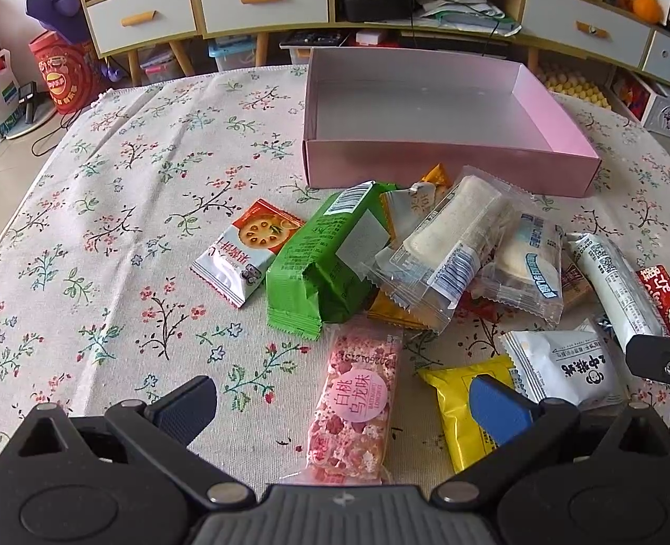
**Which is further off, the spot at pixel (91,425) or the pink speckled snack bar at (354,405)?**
the pink speckled snack bar at (354,405)

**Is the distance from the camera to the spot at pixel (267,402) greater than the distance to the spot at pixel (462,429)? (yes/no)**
yes

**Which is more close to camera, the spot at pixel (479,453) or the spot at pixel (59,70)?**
the spot at pixel (479,453)

